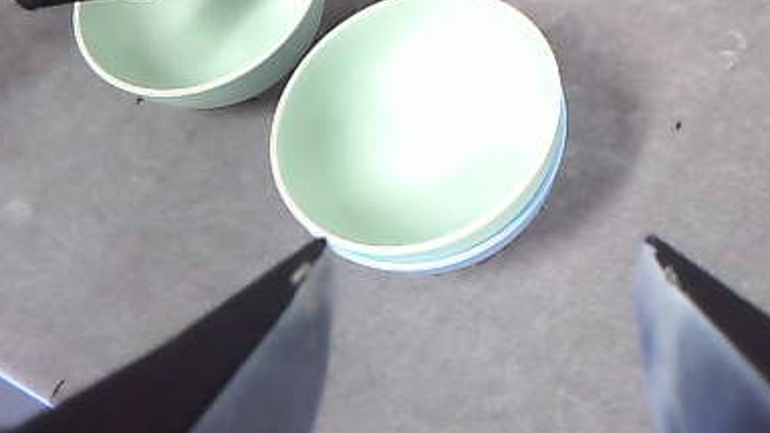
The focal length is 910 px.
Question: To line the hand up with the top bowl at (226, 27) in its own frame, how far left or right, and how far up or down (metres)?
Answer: It's 0.148 metres to the left and 0.085 metres down.

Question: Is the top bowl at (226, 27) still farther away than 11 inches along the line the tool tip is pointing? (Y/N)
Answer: Y

